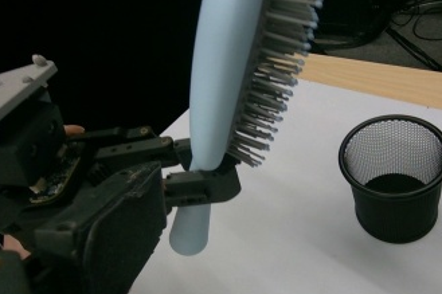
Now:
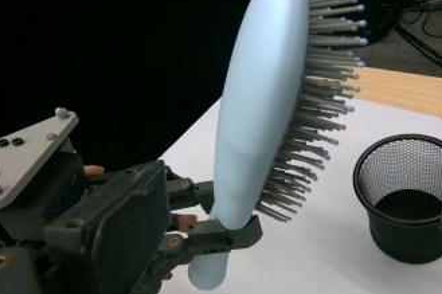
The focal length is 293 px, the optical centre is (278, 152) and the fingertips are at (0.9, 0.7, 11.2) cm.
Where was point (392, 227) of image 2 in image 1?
[376, 202]
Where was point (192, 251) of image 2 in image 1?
[170, 202]
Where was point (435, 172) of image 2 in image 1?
[422, 155]
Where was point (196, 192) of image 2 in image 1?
[176, 148]
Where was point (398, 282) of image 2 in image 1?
[382, 264]
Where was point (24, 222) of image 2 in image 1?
out of view
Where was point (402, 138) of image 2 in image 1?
[388, 118]
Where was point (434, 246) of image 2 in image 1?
[417, 224]
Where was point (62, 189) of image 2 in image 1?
[38, 135]
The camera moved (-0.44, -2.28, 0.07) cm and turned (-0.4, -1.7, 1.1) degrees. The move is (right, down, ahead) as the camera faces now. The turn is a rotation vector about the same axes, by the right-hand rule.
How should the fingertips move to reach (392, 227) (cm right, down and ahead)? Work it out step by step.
Same point in image 1: (376, 202)
Lens distortion: small
Without the rotation = (376, 202) rotated by (0.4, 1.7, -1.1) degrees = (387, 198)
Disparity in y = 198 − 227 = -29 px
Pixels from centre = 198 − 152 = 46 px
Depth = (focal length × move down − pixels from centre × move ahead) / disparity = (293 × (-2.28) − 46 × 0.07) / (-29) = (-668.04 − 3.22) / (-29) = -671.26 / (-29) = 23.1 cm
Right of the camera = (x − centre x) × depth / focal length = (392 − 278) × 23.1 / 293 = 9.0 cm
Down from the camera = (y − centre y) × depth / focal length = (227 − 152) × 23.1 / 293 = 5.9 cm
From the fingertips = (right, down, depth) − fingertips = (9.0, 5.9, 23.1) − (0.9, 0.7, 11.2) = (8.1, 5.2, 11.9) cm
Between the fingers? no
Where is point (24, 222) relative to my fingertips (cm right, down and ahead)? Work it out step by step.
Same point in image 1: out of view, so can't triangulate
Estimated depth ≈ 14.1 cm
Right of the camera = (x − centre x) × depth / focal length = (24 − 278) × 14.1 / 293 = -12.2 cm
Down from the camera = (y − centre y) × depth / focal length = (222 − 152) × 14.1 / 293 = 3.4 cm
From the fingertips = (right, down, depth) − fingertips = (-12.2, 3.4, 14.1) − (0.9, 0.7, 11.2) = (-13.1, 2.7, 2.9) cm
Between the fingers? no
